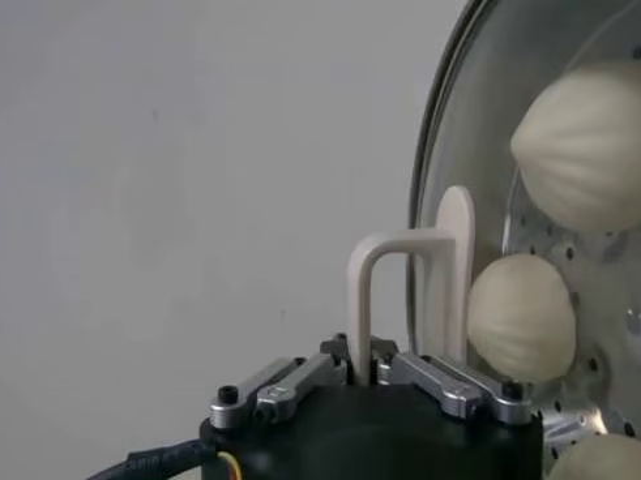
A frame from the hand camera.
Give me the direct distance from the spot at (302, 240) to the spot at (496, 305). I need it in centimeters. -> 28.2 centimeters
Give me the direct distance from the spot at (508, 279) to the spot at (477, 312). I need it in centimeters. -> 2.8 centimeters
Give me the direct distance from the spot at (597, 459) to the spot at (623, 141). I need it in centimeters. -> 13.7 centimeters
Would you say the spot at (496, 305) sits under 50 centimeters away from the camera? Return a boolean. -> true
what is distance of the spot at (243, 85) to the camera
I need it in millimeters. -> 476 millimeters
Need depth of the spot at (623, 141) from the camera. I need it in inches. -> 6.8 inches
